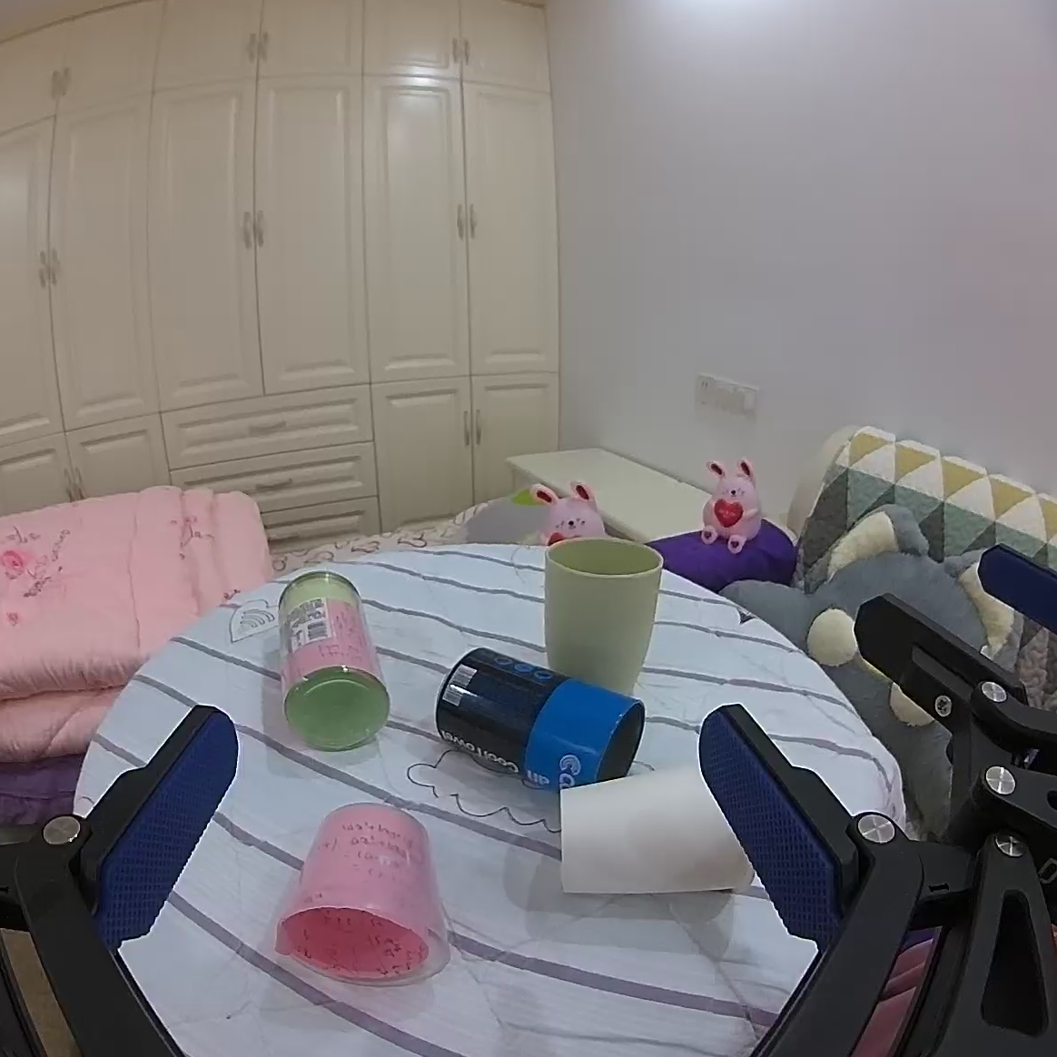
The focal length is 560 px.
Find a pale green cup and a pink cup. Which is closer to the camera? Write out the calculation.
Pale green cup: pixel (600, 596), depth ≈ 33.1 cm
Pink cup: pixel (363, 916), depth ≈ 18.2 cm
Comparison: 18.2 < 33.1
Closer to the camera: pink cup
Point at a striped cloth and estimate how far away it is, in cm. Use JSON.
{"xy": [569, 1010], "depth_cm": 17.1}
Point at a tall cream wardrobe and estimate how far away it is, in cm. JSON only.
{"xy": [261, 227], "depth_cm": 165.2}
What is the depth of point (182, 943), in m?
0.191
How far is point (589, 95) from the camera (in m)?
1.528
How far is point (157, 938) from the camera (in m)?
0.190
